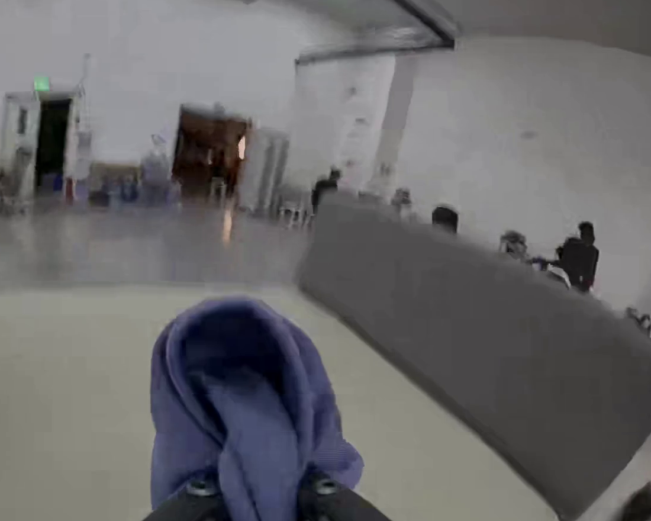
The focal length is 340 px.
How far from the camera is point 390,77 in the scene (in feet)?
25.036

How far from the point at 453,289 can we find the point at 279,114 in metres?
7.598

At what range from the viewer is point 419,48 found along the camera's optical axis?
502.5 centimetres

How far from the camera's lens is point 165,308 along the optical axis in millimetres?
1122

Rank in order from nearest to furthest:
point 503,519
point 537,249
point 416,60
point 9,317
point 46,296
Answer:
point 503,519, point 9,317, point 46,296, point 537,249, point 416,60

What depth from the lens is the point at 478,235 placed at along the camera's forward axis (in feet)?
21.953

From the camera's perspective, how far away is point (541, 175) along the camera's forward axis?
5.748m

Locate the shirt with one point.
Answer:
(236, 405)

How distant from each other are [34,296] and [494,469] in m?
1.603

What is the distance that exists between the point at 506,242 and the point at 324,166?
4.894 metres

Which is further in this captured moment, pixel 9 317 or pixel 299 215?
pixel 299 215

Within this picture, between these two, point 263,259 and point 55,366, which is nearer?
point 55,366

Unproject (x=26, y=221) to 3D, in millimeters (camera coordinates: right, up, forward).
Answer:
(-4044, 759, 3420)

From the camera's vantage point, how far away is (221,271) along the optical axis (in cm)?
329.6

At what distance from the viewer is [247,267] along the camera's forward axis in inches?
141.94

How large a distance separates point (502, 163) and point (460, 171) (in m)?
0.982

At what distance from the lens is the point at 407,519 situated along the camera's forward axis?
0.531m

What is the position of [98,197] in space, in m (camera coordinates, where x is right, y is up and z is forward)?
(-4.073, 1.336, 5.221)
